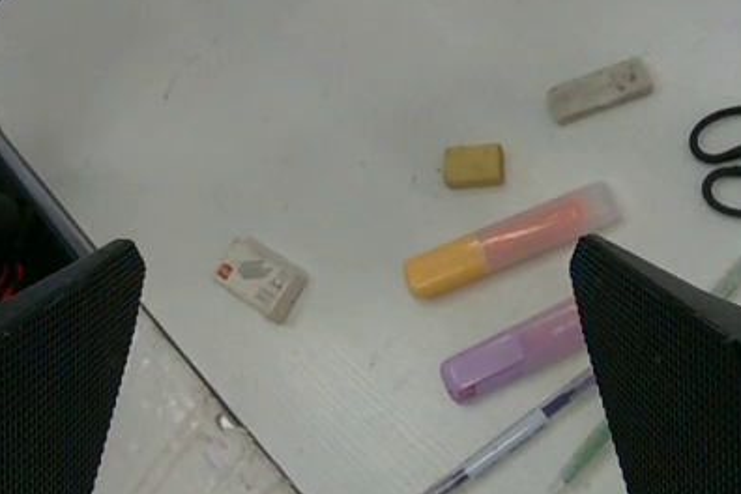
Q: Of the tan eraser near (474, 165) or the white labelled eraser near (259, 277), which would a left-moving sweep hit last?
A: the white labelled eraser
Q: Scanning the image from left to right, is the purple highlighter near (513, 348) passed before the white labelled eraser near (259, 277)?
A: no
Q: Imagine arms parked at each side of the frame. Which arm, left or right, would need to stretch more to reach the purple highlighter near (513, 348)?
A: left
Q: If the tan eraser near (474, 165) slid steadily leftward across the picture while the beige eraser near (601, 88) stayed put, would their side-to-side gap shrink at first?
A: no
